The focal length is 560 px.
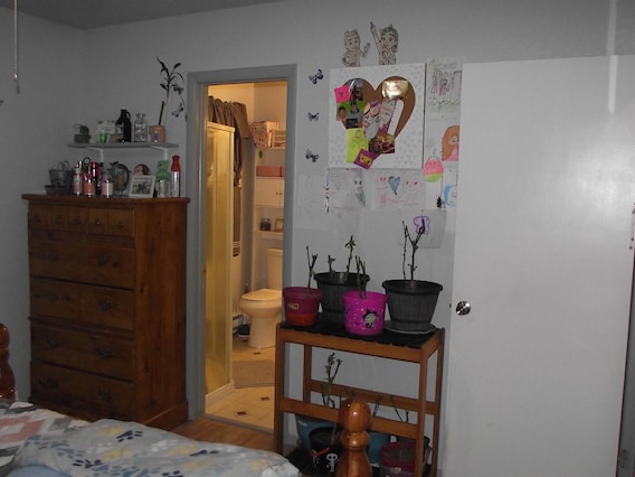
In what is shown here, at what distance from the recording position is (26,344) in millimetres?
3646

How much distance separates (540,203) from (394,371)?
3.80ft

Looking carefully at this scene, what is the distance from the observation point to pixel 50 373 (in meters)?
3.42

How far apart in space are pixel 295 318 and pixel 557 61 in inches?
65.6

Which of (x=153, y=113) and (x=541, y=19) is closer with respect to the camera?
(x=541, y=19)

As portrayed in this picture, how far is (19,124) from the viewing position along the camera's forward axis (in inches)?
137

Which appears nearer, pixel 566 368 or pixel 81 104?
pixel 566 368

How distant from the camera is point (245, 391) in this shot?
4085 millimetres

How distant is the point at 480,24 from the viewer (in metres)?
2.71

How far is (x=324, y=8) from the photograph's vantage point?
9.89 feet

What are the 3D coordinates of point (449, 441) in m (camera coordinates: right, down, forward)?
(0.65, 0.99, 2.74)

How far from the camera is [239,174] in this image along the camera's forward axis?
205 inches

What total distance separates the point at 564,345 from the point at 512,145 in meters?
0.92

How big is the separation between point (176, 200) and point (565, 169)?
6.96 feet

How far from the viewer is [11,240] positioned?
3.50m

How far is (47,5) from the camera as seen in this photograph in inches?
128

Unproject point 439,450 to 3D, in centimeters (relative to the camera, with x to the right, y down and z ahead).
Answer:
(63, 109, 287)

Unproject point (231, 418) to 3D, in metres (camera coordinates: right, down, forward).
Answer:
(-0.56, 1.17, 3.62)

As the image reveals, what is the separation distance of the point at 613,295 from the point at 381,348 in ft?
3.30

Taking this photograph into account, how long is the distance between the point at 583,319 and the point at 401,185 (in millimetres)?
1057

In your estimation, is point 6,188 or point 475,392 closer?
point 475,392
